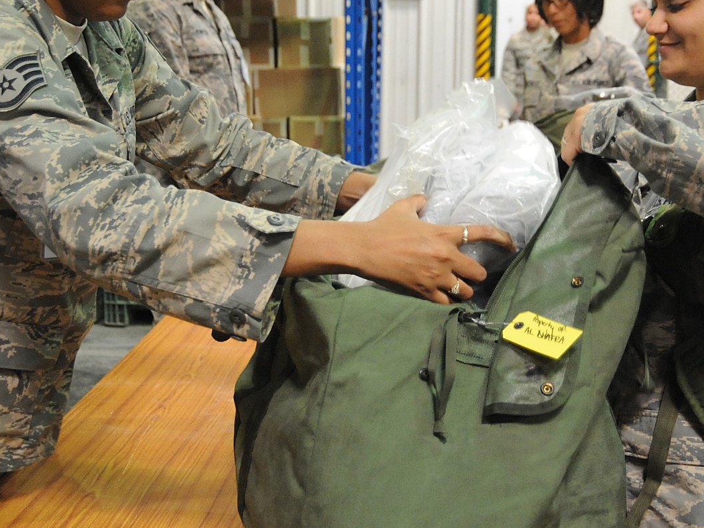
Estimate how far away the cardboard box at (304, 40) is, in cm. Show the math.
Opposite edges: (276, 42), (332, 42)
Physical span ~ 30.0 cm
Span in the image = 332 - 276 = 56 px
Focal length ~ 960 px
Distance = focal length * physical span / span in the image = 960 * 30.0 / 56 = 514.3 cm
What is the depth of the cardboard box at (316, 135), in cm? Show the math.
Opposite edges: (288, 135), (343, 135)
Physical span ~ 29.7 cm
Span in the image = 343 - 288 = 55 px
Distance = focal length * physical span / span in the image = 960 * 29.7 / 55 = 518.4 cm
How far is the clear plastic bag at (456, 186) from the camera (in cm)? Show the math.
Opposite edges: (341, 220), (554, 152)
Physical span ~ 31.9 cm
Span in the image = sqrt((554 - 341)**2 + (220 - 152)**2) = 224 px
Distance = focal length * physical span / span in the image = 960 * 31.9 / 224 = 136.7 cm
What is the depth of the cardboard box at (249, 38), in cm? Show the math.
Opposite edges: (252, 16), (252, 66)
Physical span ~ 26.5 cm
Span in the image = 66 - 16 = 50 px
Distance = focal length * physical span / span in the image = 960 * 26.5 / 50 = 508.8 cm
